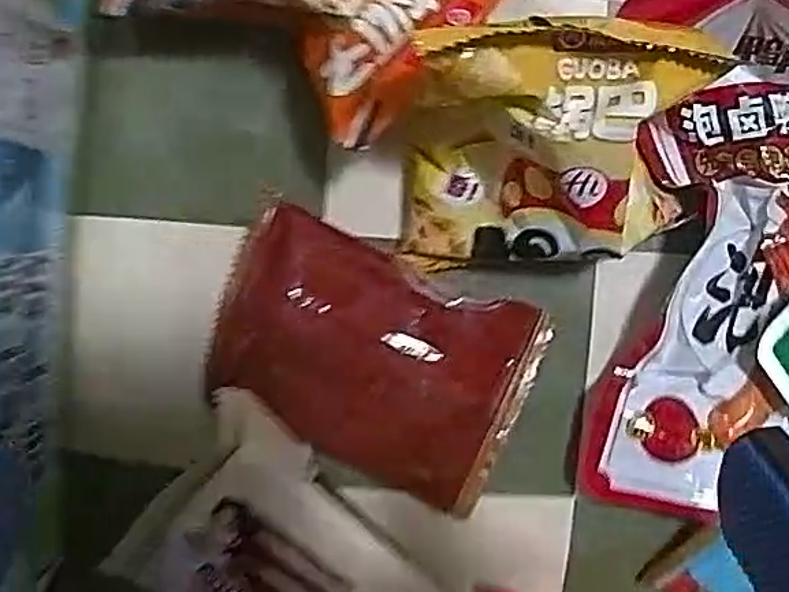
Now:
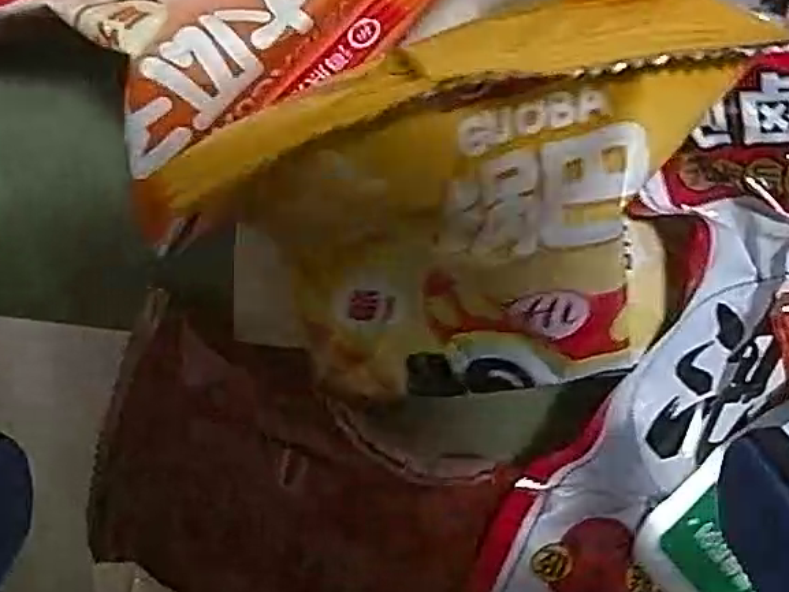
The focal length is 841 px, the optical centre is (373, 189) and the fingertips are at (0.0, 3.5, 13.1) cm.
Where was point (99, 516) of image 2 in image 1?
[220, 355]
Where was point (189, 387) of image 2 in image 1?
[300, 257]
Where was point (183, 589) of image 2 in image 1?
[283, 413]
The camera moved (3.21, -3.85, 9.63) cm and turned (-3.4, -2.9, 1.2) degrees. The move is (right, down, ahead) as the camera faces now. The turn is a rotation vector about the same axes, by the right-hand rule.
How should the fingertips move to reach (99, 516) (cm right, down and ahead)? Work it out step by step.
Match in image 1: (220, 355)
Lens distortion: too large to triangulate
Depth by eye ≈ 19.1 cm
Right of the camera ≈ -6.9 cm
Down from the camera ≈ 8.2 cm
From the fingertips = (right, down, depth) - fingertips = (-6.9, 8.2, 19.1) - (0.0, 3.5, 13.1) = (-6.9, 4.7, 6.0) cm
Would closing now pinch that exact spot? no
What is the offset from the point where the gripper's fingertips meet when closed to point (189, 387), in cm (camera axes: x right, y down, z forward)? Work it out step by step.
Match in image 1: (300, 257)
Lens distortion: small
Corrected for the turn = (300, 257) rotated by (3.4, 2.9, -1.2) degrees = (344, 208)
Disparity in y = 208 - 387 = -179 px
Pixels from centre = 208 - 189 = 19 px
Depth = (focal length * move down - pixels from centre * move ahead) / disparity = (841 * (-3.85) - 19 * 9.63) / (-179) = (-3237.85 - 182.97) / (-179) = -3420.82 / (-179) = 19.1 cm
Right of the camera ≈ -4.3 cm
Down from the camera ≈ 4.7 cm
From the fingertips = (right, down, depth) - fingertips = (-4.3, 4.7, 19.1) - (0.0, 3.5, 13.1) = (-4.3, 1.2, 6.0) cm
Would closing now pinch that exact spot? no
